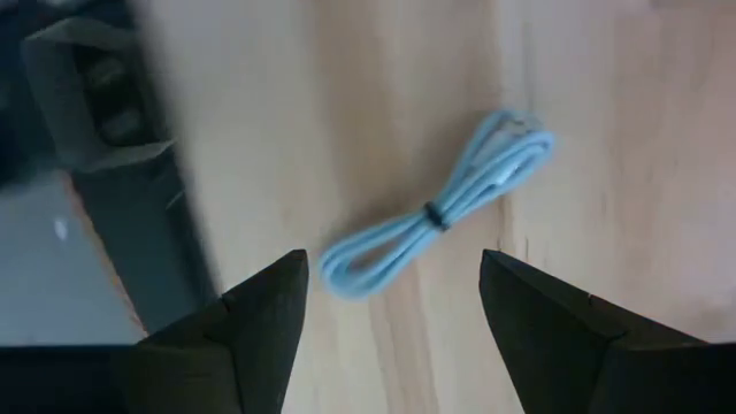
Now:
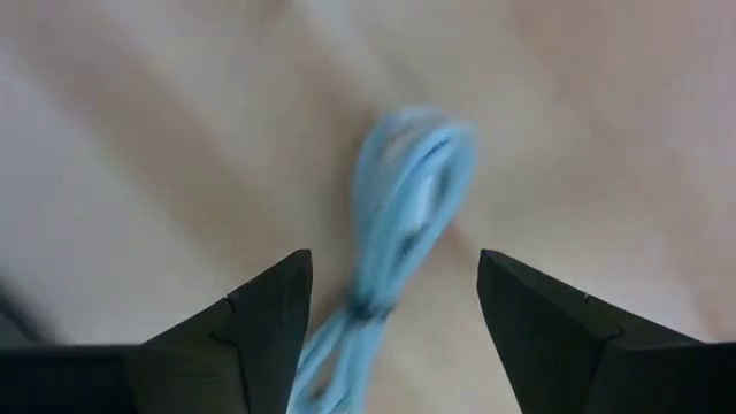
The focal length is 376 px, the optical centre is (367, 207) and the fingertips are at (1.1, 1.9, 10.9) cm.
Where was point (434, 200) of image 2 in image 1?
[512, 175]
